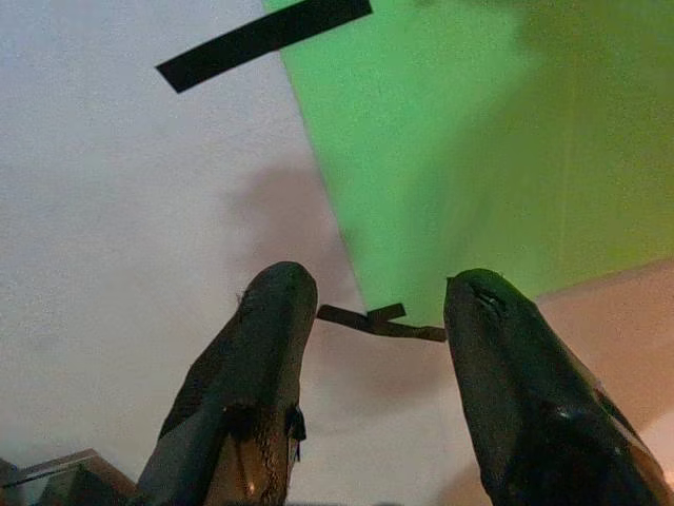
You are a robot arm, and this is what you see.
Checking: how far is point [137, 357] from my camera right now?
Options: 15.8 centimetres | 35.0 centimetres | 23.5 centimetres
35.0 centimetres
Is point [510, 353] more than 5 centimetres from where the picture was taken?
Options: No | Yes
Yes
Out of point [18, 407] and point [193, 77], which is closer in?
Options: point [193, 77] | point [18, 407]
point [193, 77]
What depth does the camera see point [585, 200] at?
Options: 18.6 centimetres | 48.9 centimetres | 11.5 centimetres | 30.2 centimetres
30.2 centimetres
